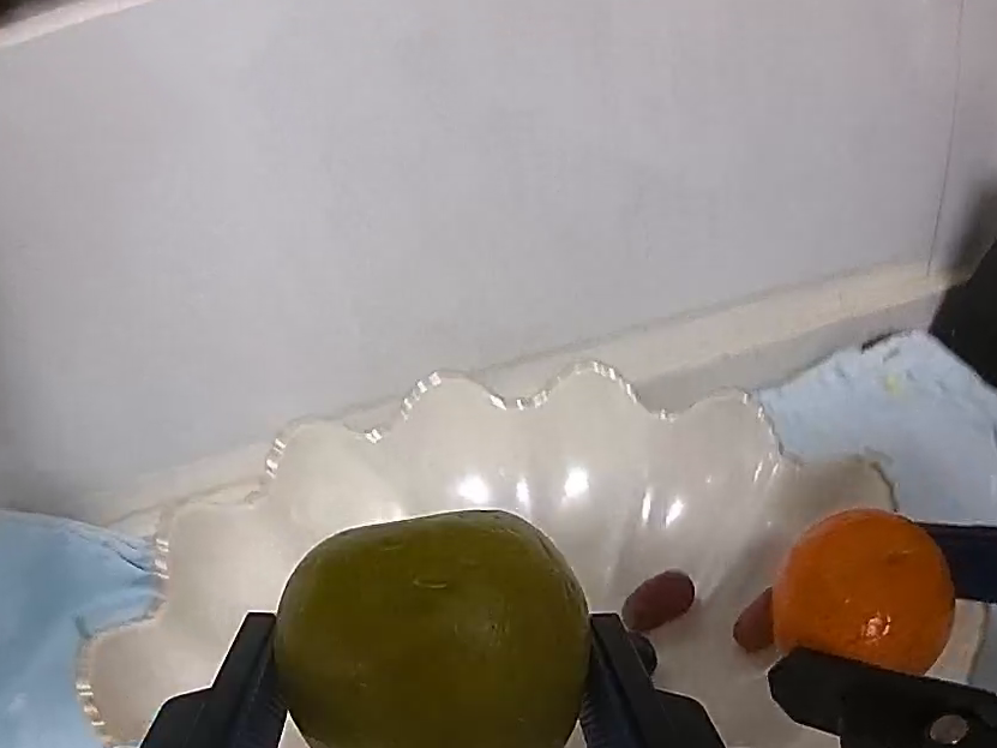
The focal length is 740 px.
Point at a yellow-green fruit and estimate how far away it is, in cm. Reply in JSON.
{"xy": [428, 646], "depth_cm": 9.1}
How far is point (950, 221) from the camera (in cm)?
38.3
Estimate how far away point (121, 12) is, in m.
0.193
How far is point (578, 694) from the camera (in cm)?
10.2
